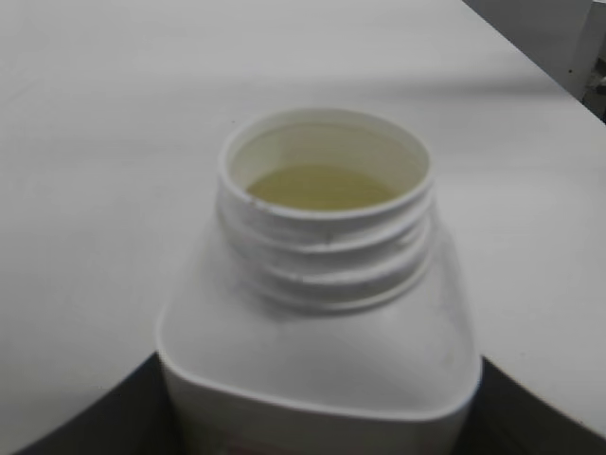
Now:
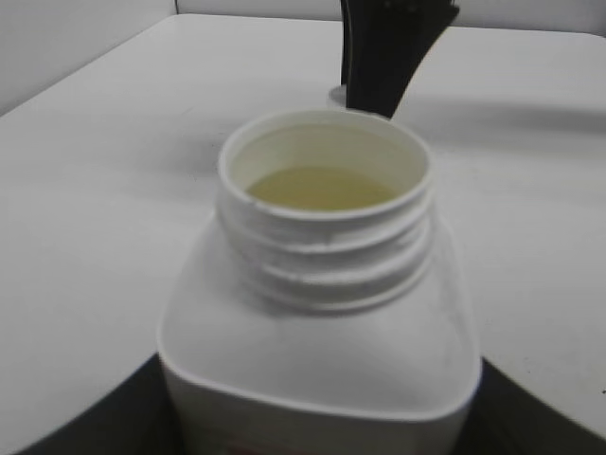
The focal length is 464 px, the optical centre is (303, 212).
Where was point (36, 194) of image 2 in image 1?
out of view
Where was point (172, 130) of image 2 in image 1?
[0, 108]
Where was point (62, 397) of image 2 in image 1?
out of view
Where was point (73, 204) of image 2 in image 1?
out of view
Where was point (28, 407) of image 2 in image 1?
out of view
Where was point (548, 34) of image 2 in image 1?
out of view
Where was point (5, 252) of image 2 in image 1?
out of view
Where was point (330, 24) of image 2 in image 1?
out of view
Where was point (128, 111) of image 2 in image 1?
out of view
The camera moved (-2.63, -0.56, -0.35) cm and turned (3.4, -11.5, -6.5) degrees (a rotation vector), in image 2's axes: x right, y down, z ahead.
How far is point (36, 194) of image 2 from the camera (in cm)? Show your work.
Same point in image 1: out of view, so can't triangulate
Depth ~ 26.8 cm
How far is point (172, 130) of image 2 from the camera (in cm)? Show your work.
Same point in image 1: (0, 108)
Lens distortion: small
Corrected for the turn = (0, 108) rotated by (-3.4, 11.5, 6.5) degrees = (132, 120)
Disparity in x = 132 - 172 = -40 px
Pixels from centre = 132 - 303 = -171 px
Depth = (focal length * move right - pixels from centre * move ahead) / disparity = (464 * (-2.63) - (-171) * (-0.35)) / (-40) = (-1220.32 - 59.85) / (-40) = -1280.17 / (-40) = 32.0 cm
